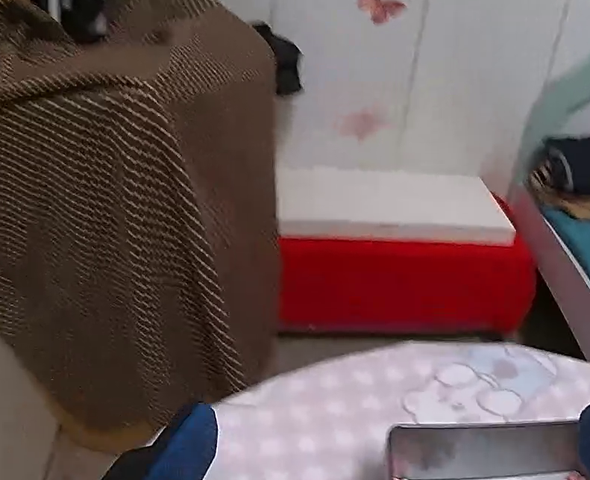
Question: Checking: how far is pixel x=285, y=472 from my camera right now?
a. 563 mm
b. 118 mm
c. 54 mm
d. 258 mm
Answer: d. 258 mm

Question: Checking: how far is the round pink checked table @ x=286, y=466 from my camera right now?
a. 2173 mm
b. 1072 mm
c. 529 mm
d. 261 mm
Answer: d. 261 mm

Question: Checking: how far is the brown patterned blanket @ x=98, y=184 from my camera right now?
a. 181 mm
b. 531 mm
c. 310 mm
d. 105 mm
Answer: b. 531 mm

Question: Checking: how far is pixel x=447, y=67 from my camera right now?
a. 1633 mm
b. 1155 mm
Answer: b. 1155 mm

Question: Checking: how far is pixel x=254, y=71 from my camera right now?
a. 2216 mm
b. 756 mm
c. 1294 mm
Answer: b. 756 mm

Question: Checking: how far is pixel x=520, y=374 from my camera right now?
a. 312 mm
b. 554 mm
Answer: a. 312 mm

